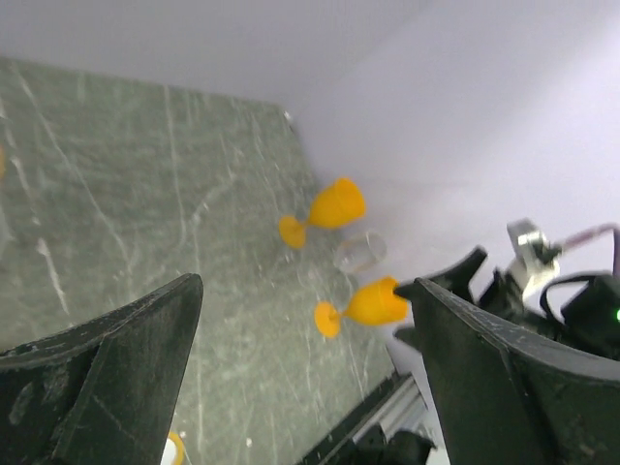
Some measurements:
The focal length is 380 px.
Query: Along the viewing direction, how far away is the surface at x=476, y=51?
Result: Roughly 0.720 m
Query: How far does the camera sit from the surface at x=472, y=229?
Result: Roughly 0.774 m
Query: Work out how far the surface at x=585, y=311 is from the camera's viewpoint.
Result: Roughly 0.376 m
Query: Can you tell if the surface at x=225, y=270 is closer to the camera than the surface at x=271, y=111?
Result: Yes
